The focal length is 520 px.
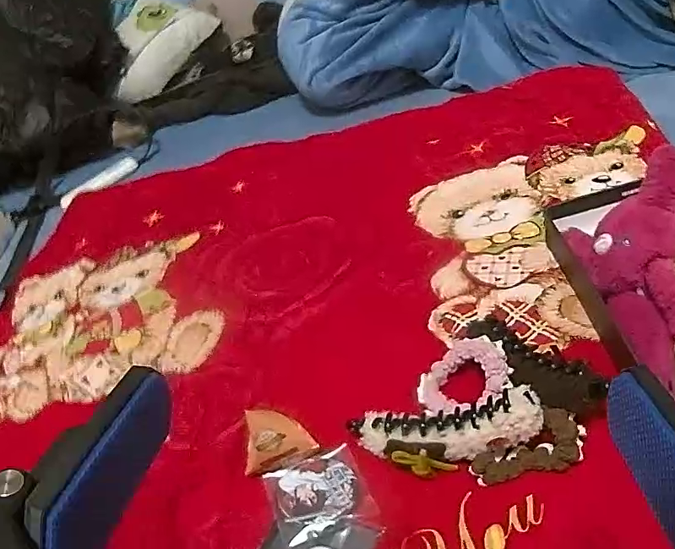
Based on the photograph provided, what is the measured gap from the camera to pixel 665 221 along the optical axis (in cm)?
30.2

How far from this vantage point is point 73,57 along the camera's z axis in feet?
3.376

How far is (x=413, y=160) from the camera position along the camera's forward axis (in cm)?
63.7

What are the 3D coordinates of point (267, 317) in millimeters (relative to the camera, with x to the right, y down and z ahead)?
(-66, 41, 489)

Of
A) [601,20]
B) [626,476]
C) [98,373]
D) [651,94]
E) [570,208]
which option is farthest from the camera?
[601,20]

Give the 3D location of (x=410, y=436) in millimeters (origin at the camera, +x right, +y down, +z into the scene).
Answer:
(45, 105, 322)

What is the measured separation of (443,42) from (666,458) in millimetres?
830

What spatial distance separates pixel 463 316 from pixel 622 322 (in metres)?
0.133

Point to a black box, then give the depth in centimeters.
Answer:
[577,254], 37.3 centimeters

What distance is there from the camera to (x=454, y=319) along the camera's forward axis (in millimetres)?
413

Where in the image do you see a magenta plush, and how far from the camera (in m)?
(661, 288), 0.286 m

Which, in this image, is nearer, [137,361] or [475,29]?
[137,361]

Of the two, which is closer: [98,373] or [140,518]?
[140,518]

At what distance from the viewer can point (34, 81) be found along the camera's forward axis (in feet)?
3.021

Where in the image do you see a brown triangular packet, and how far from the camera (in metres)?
[277,440], 0.345 metres

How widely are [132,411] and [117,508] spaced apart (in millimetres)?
20

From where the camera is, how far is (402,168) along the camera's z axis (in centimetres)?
62.9

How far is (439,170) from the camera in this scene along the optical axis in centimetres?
59.9

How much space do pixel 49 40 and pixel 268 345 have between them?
1034mm

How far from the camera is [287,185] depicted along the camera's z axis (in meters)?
0.682
